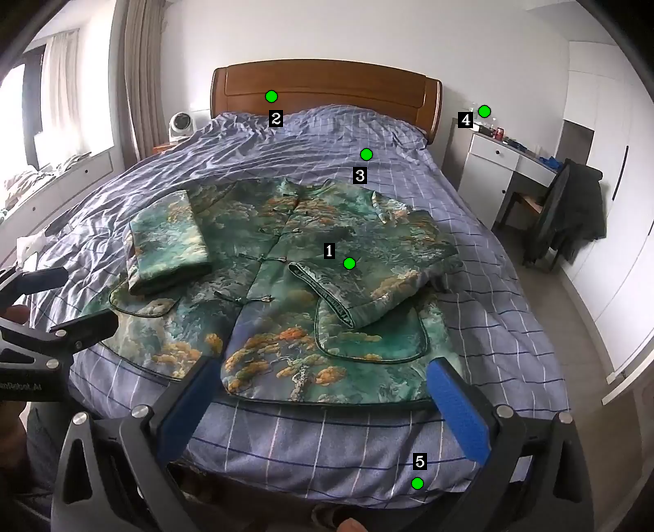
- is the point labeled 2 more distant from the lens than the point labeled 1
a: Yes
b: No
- a
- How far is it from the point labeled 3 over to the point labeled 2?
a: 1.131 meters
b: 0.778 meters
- a
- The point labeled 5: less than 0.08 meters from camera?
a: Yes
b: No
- b
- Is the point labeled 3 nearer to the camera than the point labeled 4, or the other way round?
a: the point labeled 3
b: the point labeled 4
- a
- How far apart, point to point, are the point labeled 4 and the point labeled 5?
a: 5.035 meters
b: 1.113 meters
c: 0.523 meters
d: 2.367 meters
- d
